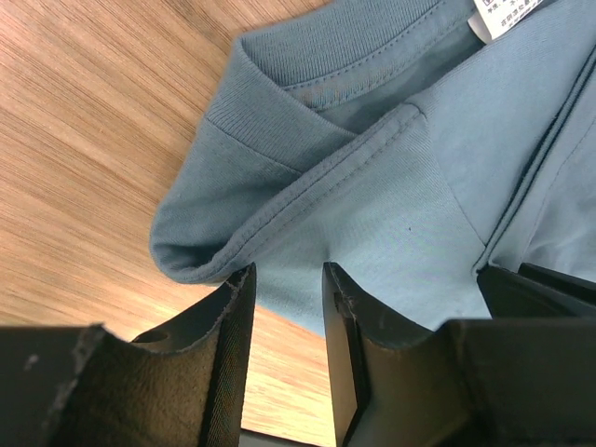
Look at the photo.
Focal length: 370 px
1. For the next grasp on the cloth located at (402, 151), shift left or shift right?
Right.
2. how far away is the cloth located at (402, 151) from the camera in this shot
13.1 centimeters.
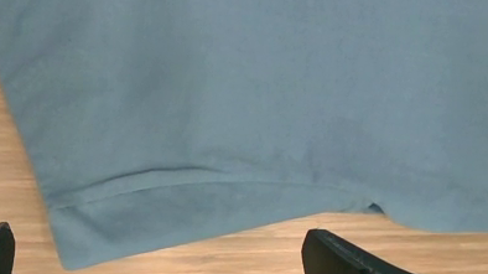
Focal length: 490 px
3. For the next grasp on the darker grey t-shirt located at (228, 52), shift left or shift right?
Right.
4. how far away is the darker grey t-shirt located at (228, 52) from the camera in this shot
30.3 centimeters.
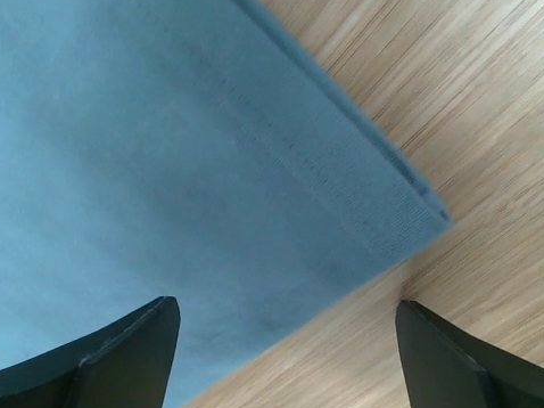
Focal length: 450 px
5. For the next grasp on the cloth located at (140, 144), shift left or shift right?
Left.
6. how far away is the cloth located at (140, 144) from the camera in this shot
13.7 centimeters.
